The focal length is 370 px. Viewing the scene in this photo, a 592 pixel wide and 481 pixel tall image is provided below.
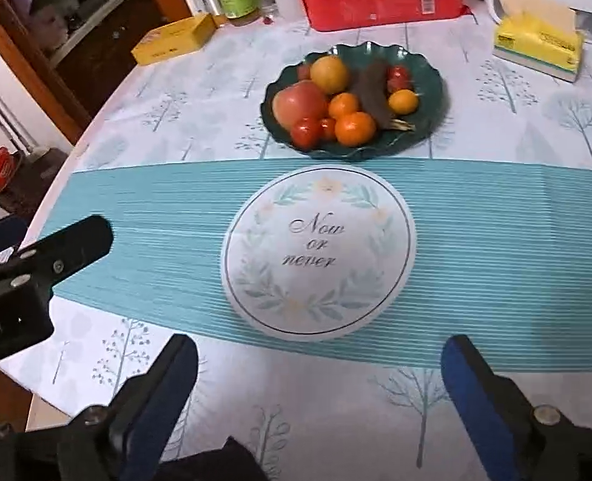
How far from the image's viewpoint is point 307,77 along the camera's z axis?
489 mm

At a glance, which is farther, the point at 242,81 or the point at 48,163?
the point at 48,163

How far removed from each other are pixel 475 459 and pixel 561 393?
0.09 metres

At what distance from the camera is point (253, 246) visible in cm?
39.4

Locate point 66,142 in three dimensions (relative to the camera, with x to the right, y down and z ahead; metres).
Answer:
(-0.994, -0.417, 1.337)

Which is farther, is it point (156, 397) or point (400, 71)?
point (400, 71)

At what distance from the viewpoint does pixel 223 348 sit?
13.50 inches

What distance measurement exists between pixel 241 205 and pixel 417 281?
21.9 centimetres

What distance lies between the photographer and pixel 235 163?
18.54 inches

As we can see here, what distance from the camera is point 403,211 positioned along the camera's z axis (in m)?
0.37

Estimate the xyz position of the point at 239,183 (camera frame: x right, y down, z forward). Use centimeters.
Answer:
(-7.0, -7.0, 44.9)

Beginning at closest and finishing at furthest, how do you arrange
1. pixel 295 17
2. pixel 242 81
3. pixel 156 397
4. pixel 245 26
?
pixel 156 397 < pixel 242 81 < pixel 295 17 < pixel 245 26

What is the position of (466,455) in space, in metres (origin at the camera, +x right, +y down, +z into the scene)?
(0.131, 0.171, 0.234)

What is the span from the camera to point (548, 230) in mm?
306

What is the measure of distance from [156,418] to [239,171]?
399 mm

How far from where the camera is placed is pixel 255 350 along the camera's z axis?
13.10 inches

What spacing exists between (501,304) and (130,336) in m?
0.38

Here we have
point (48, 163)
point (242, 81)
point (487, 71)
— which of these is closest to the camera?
point (487, 71)

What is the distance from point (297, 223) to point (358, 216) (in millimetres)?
65

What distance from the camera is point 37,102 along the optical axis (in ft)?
3.74

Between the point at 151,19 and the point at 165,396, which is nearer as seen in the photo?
the point at 165,396

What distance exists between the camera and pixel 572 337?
25.0 cm

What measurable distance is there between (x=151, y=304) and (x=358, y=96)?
34.5 cm
